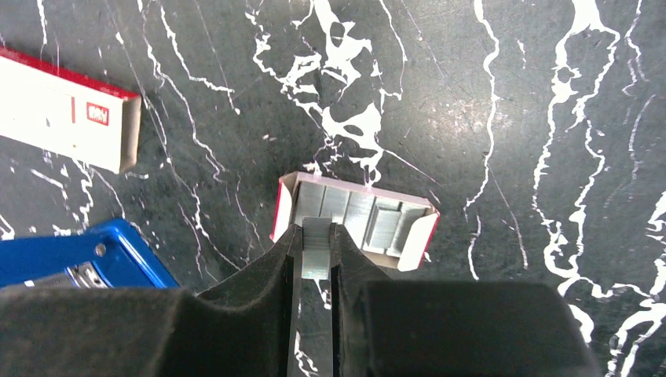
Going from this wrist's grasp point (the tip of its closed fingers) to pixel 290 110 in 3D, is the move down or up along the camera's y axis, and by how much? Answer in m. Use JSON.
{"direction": "up", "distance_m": 0.056}

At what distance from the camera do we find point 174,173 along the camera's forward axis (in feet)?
0.59

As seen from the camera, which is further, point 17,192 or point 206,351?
point 17,192

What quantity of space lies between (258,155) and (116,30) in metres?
0.08

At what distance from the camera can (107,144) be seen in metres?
0.16

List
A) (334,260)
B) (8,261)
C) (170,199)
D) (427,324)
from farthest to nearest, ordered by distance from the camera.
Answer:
(170,199) > (8,261) > (334,260) > (427,324)

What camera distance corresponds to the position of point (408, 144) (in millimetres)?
165

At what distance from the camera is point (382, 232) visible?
17.7cm

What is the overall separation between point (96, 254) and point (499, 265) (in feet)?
0.72

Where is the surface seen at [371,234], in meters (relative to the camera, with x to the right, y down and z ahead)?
(0.020, 0.022, 0.178)

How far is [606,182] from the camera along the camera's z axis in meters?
0.17

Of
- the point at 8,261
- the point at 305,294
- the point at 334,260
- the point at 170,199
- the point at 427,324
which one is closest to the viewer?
the point at 427,324

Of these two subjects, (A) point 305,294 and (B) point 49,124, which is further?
(A) point 305,294

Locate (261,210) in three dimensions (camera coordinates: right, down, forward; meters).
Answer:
(-0.039, 0.010, 0.187)

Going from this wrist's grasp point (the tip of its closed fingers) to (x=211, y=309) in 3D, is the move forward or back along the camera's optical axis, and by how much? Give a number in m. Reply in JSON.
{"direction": "back", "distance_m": 0.106}

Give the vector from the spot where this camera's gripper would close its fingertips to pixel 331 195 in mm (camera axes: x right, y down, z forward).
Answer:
(7, -16, 22)

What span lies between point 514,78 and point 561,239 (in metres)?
0.10

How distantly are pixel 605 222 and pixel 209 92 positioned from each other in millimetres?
213

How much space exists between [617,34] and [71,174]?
0.885 feet

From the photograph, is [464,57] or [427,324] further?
[464,57]

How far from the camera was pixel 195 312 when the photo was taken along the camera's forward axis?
3.9cm

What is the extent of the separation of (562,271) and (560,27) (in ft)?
0.43

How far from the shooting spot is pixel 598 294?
0.20 metres

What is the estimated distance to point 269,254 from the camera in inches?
4.14

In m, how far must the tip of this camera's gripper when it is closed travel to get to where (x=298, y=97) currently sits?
0.06

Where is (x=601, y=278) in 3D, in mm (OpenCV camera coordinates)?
(155, 50, 195)

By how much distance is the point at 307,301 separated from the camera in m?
0.22
